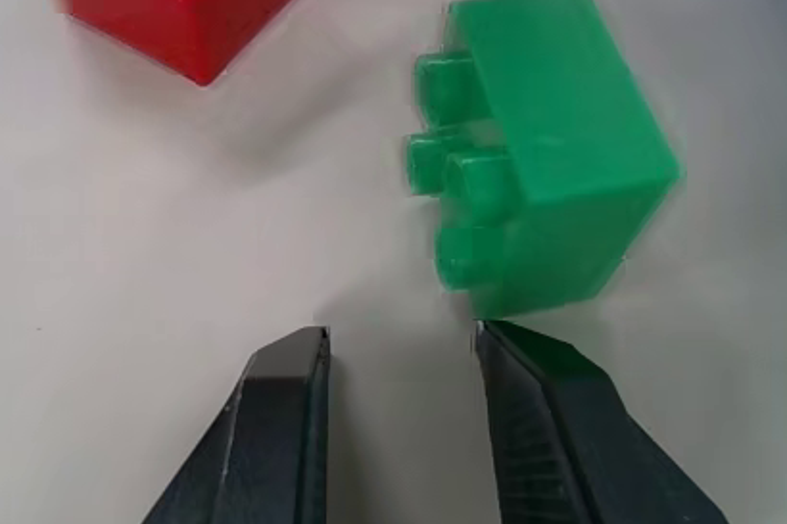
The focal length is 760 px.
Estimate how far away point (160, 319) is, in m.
0.103
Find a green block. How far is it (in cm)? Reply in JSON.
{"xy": [544, 156], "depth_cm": 8.7}
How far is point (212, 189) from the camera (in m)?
0.115
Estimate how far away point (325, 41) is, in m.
0.130
